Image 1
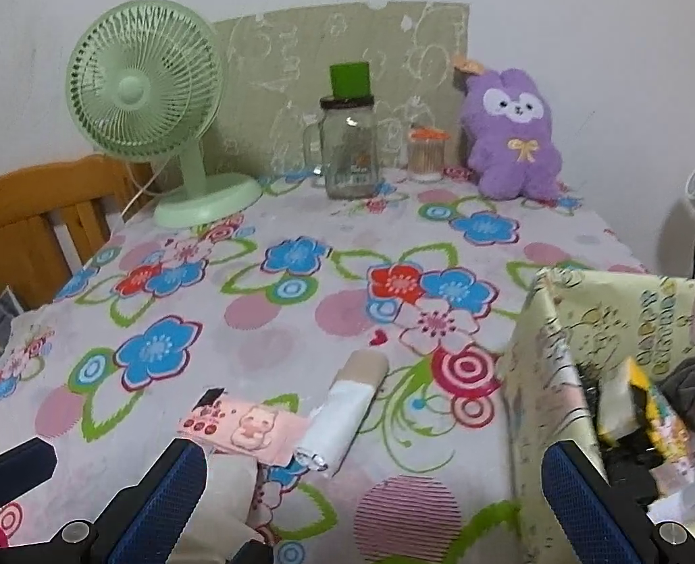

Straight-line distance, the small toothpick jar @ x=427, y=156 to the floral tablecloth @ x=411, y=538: 517 mm.
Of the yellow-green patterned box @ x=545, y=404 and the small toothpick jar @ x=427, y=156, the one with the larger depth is the small toothpick jar.
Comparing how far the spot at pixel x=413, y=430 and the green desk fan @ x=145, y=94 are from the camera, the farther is the green desk fan @ x=145, y=94.
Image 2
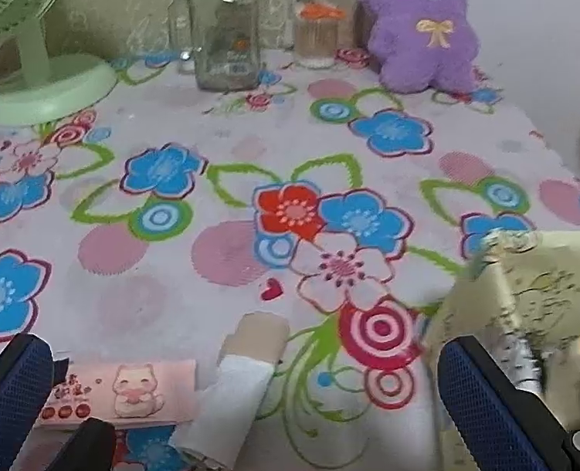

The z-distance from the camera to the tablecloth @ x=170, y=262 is 316 mm.
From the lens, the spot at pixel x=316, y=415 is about 237 mm away.
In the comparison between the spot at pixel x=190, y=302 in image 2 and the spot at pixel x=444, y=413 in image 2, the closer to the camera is the spot at pixel x=444, y=413 in image 2.
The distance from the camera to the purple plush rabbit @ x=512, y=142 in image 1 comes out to 511 mm.
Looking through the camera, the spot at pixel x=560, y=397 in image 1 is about 143 mm away.
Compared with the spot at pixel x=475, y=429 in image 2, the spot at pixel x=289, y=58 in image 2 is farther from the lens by 493 mm.
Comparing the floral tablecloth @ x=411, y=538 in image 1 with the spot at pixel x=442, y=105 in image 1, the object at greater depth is the spot at pixel x=442, y=105 in image 1.
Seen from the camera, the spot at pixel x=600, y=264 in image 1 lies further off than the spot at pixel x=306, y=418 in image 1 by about 138 mm.
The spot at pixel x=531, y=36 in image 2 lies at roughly 623 mm from the camera.
